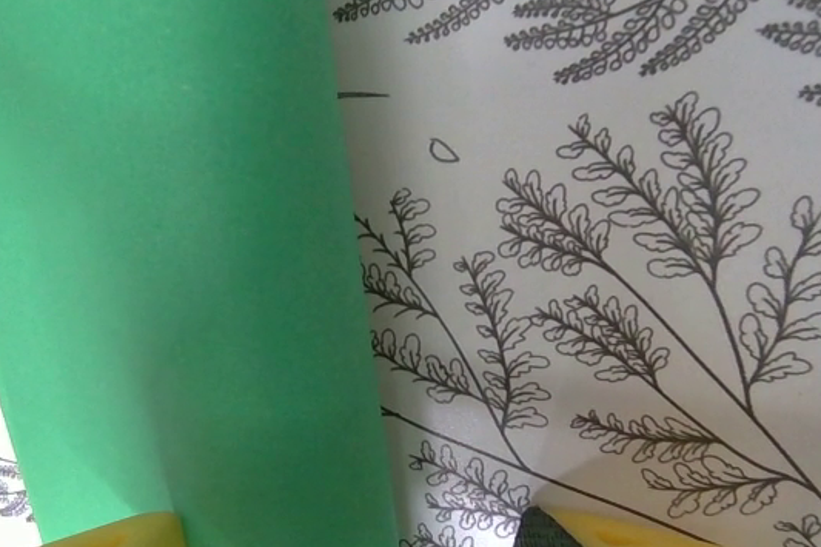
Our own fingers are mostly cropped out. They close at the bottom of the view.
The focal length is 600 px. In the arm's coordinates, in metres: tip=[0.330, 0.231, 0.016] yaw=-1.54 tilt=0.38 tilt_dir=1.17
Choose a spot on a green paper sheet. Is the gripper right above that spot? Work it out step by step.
Green paper sheet: pixel (125, 97)
Where the gripper would land: (361, 535)
Error right in the image ≈ -0.028 m
Error up in the image ≈ 0.065 m
Image right, in the arm's axes = (cos(yaw), sin(yaw)) = (cos(-1.54), sin(-1.54)) = (0.031, -1.000)
Image up, in the arm's axes = (-sin(yaw), cos(yaw)) = (1.000, 0.031)
Move = error right × image right + error up × image up = -0.028 × (0.031, -1.000) + 0.065 × (1.000, 0.031) = (0.064, 0.030) m
Target = tip + move = (0.330, 0.231) + (0.064, 0.030) = (0.394, 0.261) m
Distance to move = √(0.064² + 0.030²) = 0.071 m
Lined up (within 0.02 m)? 0.071 ≥ 0.02, so no
